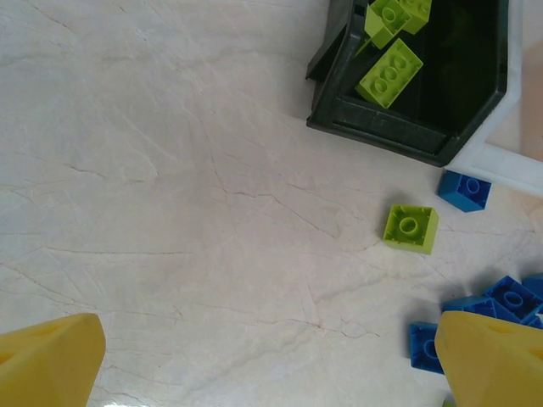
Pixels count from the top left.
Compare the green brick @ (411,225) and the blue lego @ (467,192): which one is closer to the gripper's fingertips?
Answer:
The green brick
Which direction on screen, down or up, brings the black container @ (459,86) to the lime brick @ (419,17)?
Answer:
Up
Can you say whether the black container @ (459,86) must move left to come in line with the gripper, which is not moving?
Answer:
Yep
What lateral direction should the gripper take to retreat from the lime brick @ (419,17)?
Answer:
Left
